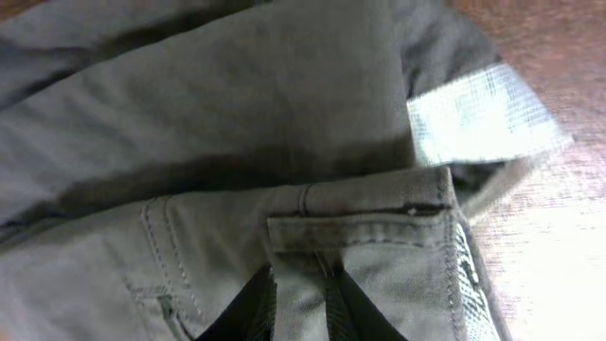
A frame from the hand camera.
Q: Need depth of the point at <598, 217> from the camera.
A: 10.8 centimeters
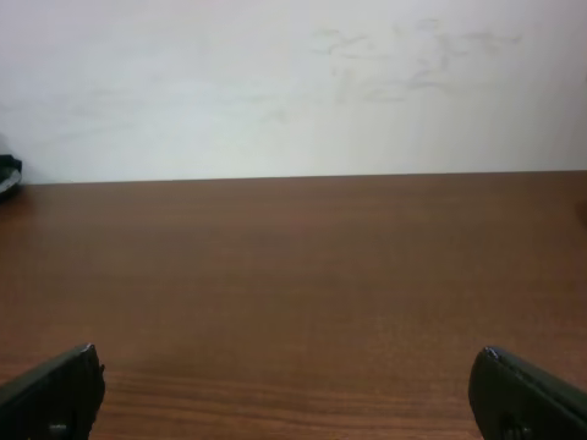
Q: Need depth of the point at <393, 344> from the camera.
A: 32.5 centimeters
